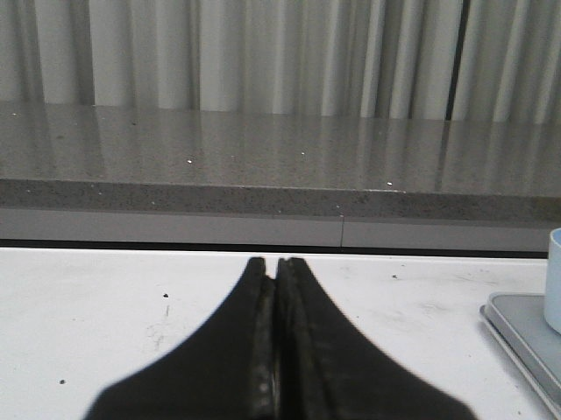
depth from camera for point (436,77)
115.0 cm or so.
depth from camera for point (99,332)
41.9 cm or so.
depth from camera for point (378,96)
118.8 cm or so.
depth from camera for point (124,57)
106.0 cm or so.
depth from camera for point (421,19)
111.4 cm or so.
